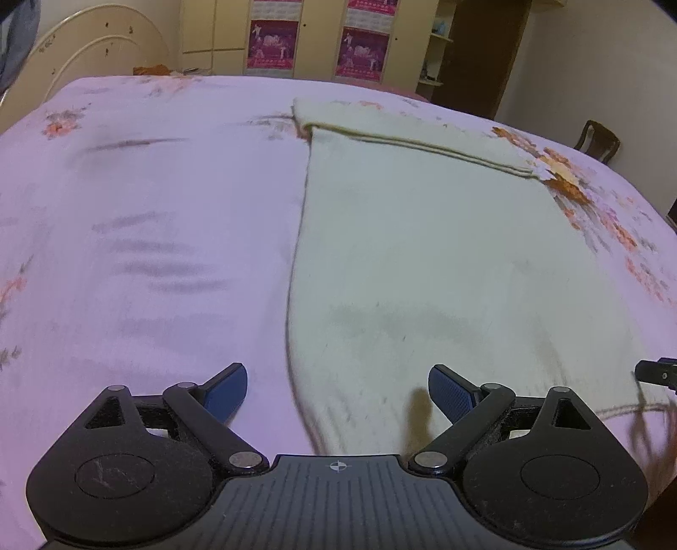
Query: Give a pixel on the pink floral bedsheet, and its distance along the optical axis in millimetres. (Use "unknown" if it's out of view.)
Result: [148, 191], 251mm
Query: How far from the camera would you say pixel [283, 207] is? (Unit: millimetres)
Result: ~258mm
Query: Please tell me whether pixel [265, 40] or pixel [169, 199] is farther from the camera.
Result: pixel [265, 40]
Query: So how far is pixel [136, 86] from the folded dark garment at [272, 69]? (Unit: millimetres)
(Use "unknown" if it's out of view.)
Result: unknown
